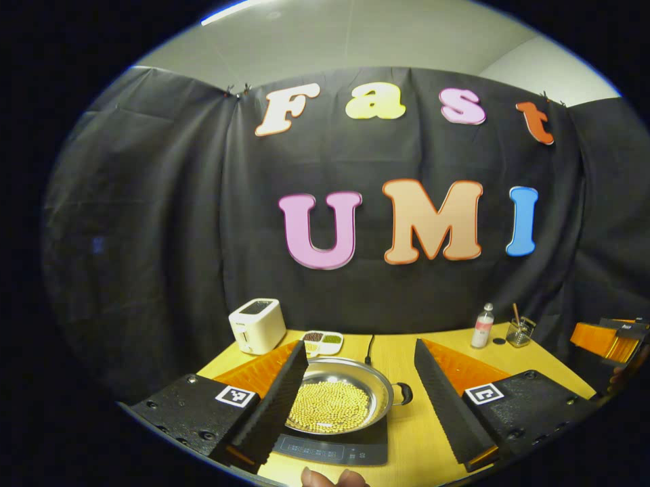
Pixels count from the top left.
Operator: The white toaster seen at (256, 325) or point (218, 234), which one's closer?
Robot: the white toaster seen at (256, 325)
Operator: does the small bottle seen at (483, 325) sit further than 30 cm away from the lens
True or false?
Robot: true
